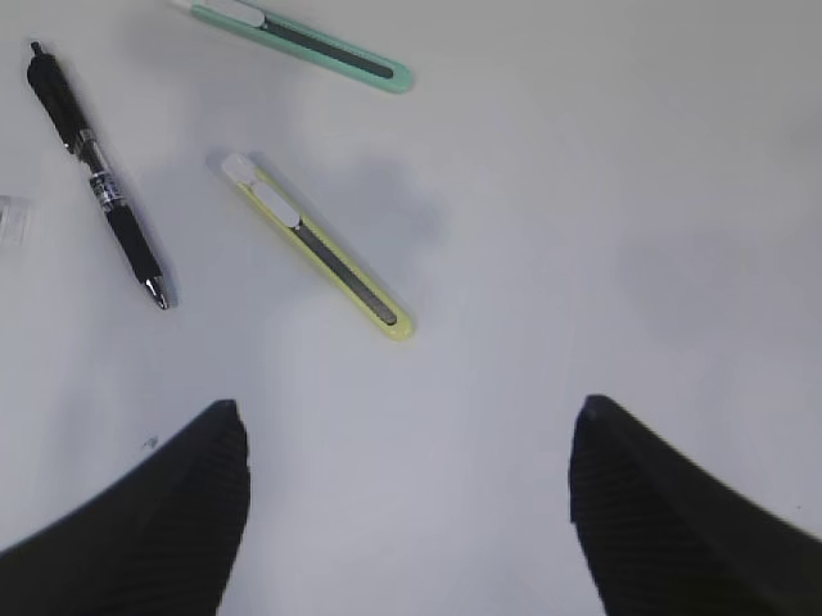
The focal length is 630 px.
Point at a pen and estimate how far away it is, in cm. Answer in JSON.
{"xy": [46, 80], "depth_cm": 31.0}
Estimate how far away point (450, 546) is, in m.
0.324
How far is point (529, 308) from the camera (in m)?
0.341
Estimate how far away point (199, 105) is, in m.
0.328
